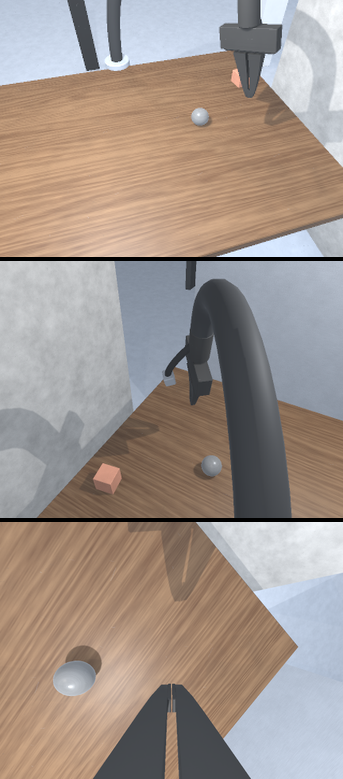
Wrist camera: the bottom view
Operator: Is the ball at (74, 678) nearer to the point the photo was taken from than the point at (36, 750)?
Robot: Yes
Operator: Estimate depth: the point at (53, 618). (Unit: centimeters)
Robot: 18cm
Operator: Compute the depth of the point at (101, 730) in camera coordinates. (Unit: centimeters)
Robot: 24cm
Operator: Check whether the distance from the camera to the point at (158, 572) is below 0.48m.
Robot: Yes
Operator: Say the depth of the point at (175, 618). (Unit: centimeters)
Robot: 22cm
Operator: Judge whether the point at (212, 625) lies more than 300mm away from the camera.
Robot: No
